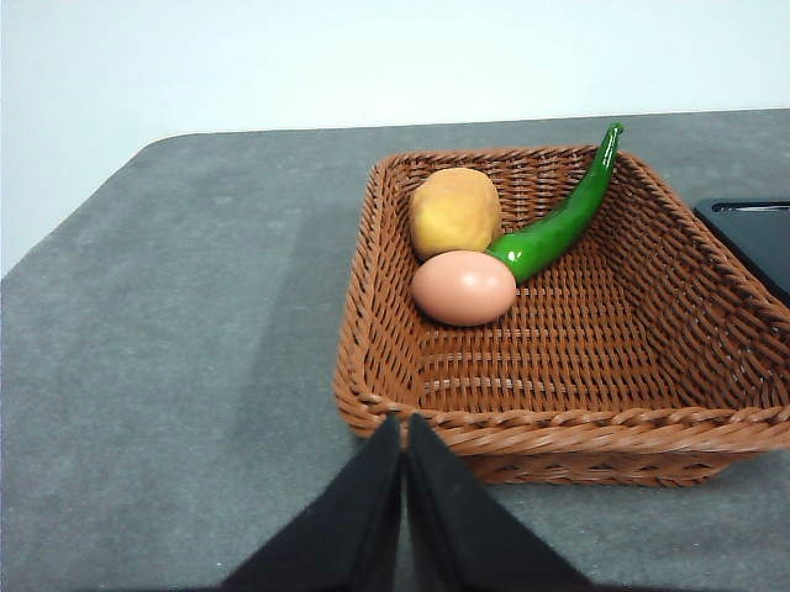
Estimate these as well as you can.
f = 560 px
Which is nearest the camera out of the glossy green pepper and the wicker basket? wicker basket
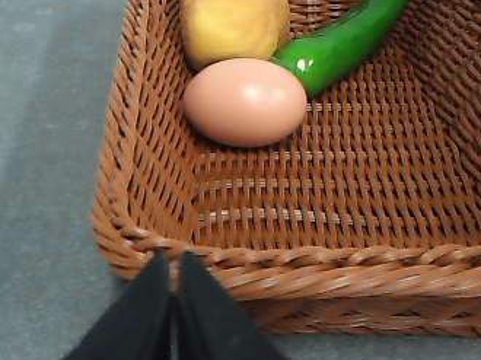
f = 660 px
Which is nearest the camera out of the smooth matt egg and the glossy green pepper? smooth matt egg
